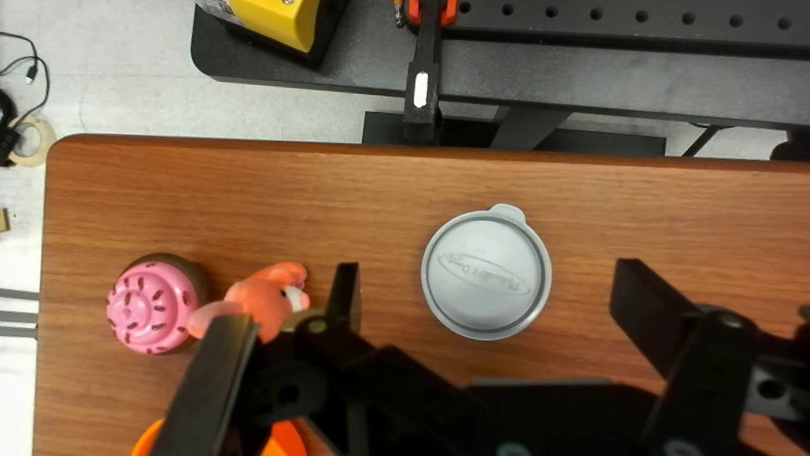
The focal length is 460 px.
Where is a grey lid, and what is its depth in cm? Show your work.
Pixel: (485, 260)
Edge pixels: (468, 213), (504, 337)
Size in pixels = √((504 − 468)² + (337 − 213)²) = 129 px
Real size ≈ 6.8 cm
Distance = focal length × real size ÷ size in pixels = 460 × 6.8 ÷ 129 = 24.2 cm
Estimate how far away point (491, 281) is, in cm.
25.0
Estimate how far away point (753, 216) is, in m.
0.24
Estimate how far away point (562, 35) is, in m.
0.28
